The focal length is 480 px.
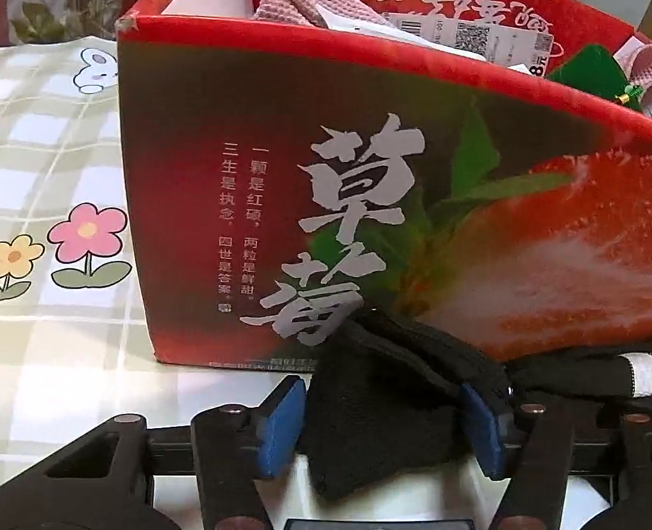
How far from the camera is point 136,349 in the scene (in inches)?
6.98

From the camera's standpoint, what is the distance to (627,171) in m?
0.116

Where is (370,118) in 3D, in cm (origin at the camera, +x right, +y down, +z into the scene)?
(0.9, -3.3, 10.4)

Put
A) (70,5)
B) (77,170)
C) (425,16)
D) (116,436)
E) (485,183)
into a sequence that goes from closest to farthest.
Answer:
1. (116,436)
2. (485,183)
3. (77,170)
4. (425,16)
5. (70,5)

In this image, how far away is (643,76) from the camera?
257 millimetres

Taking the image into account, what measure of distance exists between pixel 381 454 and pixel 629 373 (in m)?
0.111

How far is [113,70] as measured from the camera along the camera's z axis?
34.1 cm

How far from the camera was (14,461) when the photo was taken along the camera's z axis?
0.134 m

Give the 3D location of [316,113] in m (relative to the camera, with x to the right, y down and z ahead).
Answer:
(-0.003, -0.034, 0.103)

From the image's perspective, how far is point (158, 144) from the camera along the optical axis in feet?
0.348

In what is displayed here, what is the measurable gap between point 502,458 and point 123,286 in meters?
0.166

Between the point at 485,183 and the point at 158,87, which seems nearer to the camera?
the point at 158,87

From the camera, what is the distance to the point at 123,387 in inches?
6.50

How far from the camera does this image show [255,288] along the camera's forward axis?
14.4cm

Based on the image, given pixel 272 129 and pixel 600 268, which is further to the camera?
pixel 600 268

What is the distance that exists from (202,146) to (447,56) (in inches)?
2.34

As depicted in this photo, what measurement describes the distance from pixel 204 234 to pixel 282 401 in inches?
1.95

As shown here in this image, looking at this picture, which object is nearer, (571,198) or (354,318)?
(571,198)

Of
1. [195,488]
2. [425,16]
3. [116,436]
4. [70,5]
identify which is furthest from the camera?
[70,5]

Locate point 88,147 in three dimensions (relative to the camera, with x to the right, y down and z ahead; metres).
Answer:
(-0.145, -0.071, 0.259)

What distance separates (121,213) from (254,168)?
0.464 ft

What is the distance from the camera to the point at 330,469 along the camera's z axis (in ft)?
0.471

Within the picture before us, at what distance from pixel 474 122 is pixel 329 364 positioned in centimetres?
8.8
